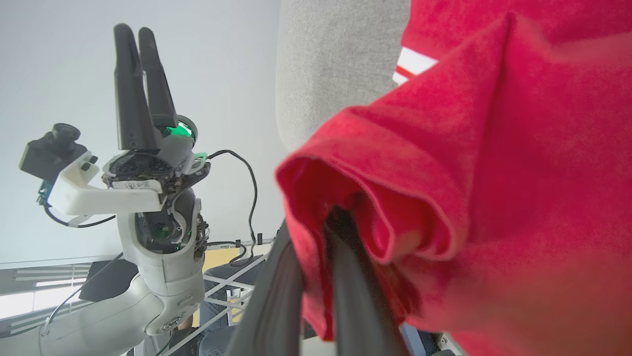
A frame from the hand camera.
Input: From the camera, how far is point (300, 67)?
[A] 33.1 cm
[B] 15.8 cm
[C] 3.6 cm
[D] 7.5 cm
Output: [A] 33.1 cm
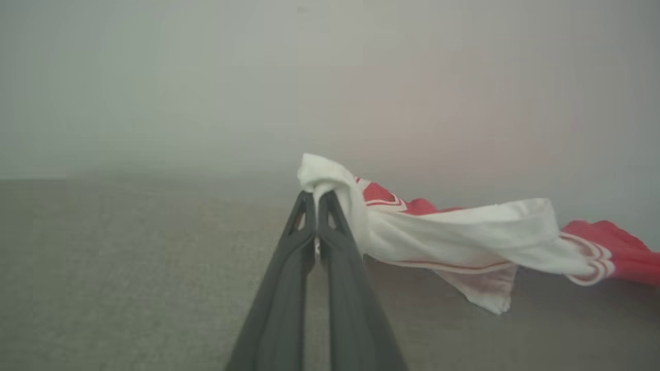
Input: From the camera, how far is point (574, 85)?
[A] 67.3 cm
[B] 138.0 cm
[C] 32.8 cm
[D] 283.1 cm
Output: [C] 32.8 cm
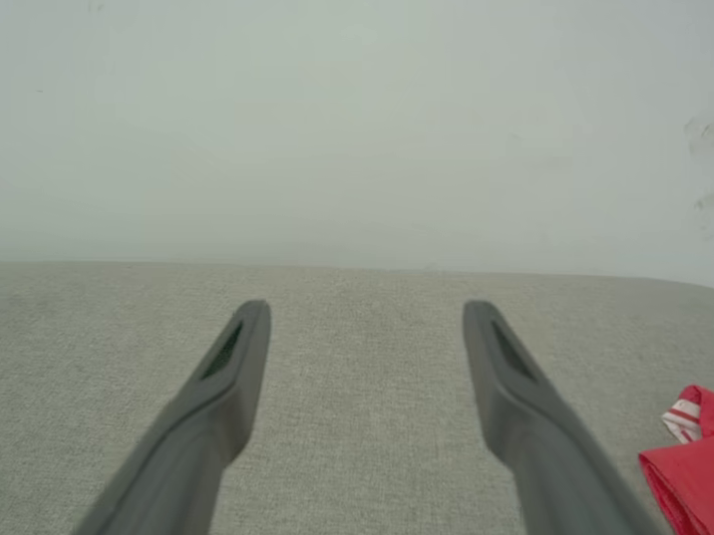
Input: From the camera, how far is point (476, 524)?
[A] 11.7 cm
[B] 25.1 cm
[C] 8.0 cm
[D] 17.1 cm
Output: [B] 25.1 cm
